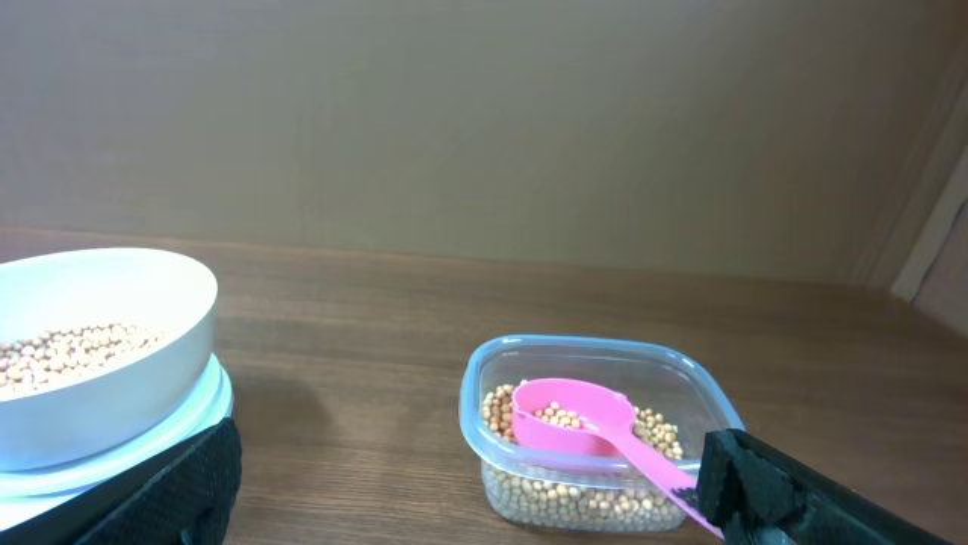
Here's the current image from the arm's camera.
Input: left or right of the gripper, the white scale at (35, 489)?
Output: Left
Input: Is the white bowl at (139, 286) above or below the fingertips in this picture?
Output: Above
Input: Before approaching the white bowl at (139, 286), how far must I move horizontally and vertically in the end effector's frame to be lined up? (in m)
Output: 0.249 m to the left; 0.086 m down
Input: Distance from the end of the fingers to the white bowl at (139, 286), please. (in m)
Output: 0.360 m
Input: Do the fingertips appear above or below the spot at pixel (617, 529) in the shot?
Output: Above
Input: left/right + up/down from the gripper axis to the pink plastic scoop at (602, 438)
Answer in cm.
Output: 6.5 cm to the right; 11.6 cm down
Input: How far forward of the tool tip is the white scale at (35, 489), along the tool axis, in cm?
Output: 9.7 cm
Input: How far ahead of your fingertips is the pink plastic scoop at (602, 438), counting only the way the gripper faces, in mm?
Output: 127 mm
